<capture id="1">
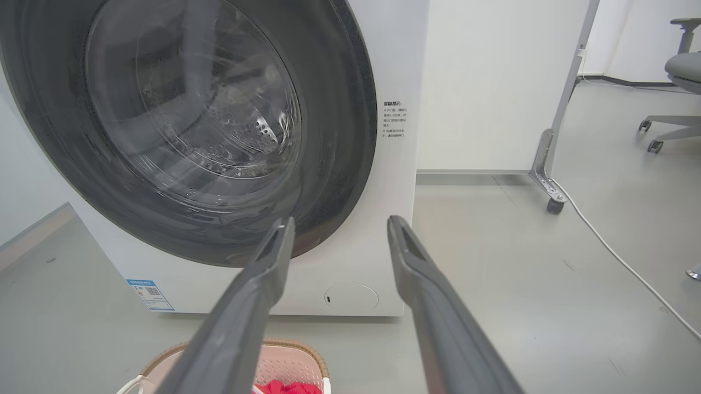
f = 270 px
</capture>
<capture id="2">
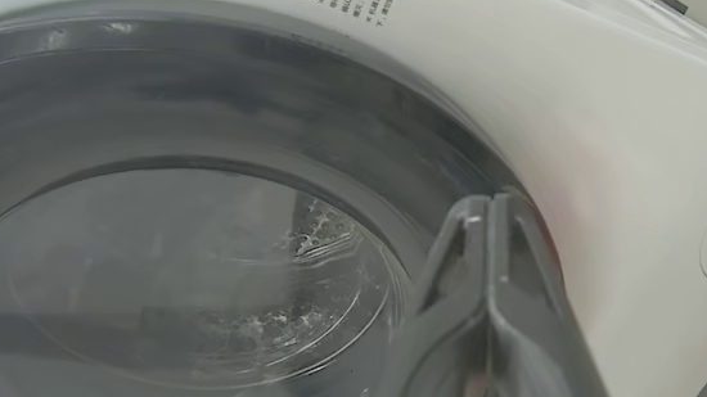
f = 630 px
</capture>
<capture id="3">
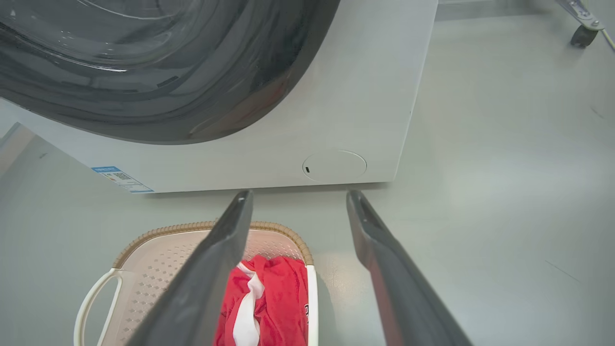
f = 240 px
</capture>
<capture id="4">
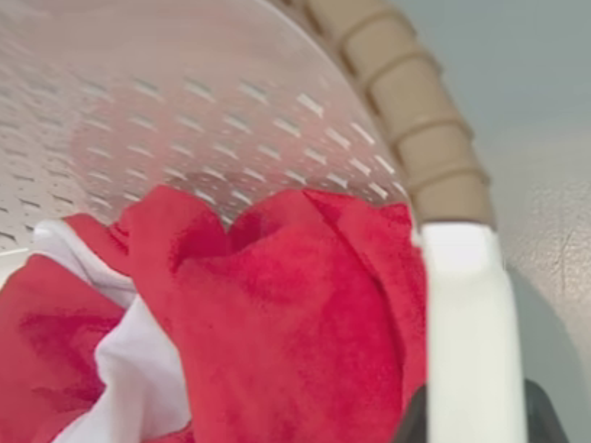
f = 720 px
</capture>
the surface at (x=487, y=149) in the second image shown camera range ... 39.9 cm.
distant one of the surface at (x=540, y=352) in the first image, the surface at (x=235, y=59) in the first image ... The surface at (x=540, y=352) in the first image.
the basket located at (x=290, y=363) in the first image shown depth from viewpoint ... 45.6 cm.
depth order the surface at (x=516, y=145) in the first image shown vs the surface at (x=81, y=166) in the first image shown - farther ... The surface at (x=516, y=145) in the first image shown.
